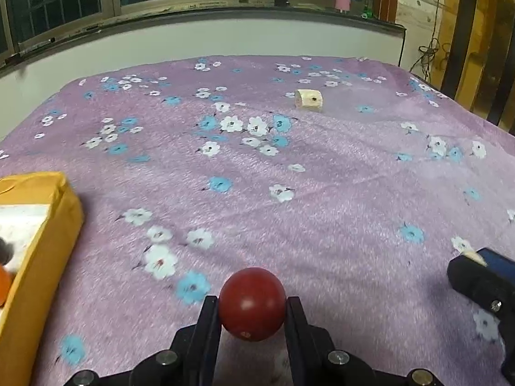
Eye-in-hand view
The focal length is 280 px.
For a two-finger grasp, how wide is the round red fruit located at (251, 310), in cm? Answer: 2.5 centimeters.
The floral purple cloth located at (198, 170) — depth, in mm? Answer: 233 millimeters.
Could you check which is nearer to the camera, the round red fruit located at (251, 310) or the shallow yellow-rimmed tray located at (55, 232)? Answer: The round red fruit.
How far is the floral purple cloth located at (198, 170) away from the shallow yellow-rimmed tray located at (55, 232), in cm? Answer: 12.7 centimeters.
